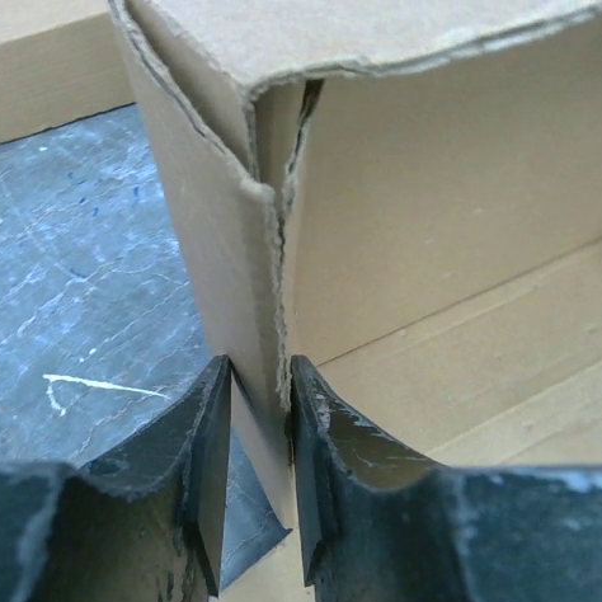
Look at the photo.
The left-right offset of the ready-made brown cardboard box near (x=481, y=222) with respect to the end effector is 95 mm to the right.
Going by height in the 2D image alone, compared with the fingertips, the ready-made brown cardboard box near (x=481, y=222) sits higher.
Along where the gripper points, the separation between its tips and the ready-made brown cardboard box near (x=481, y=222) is 78 mm.
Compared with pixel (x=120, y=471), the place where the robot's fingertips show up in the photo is higher.
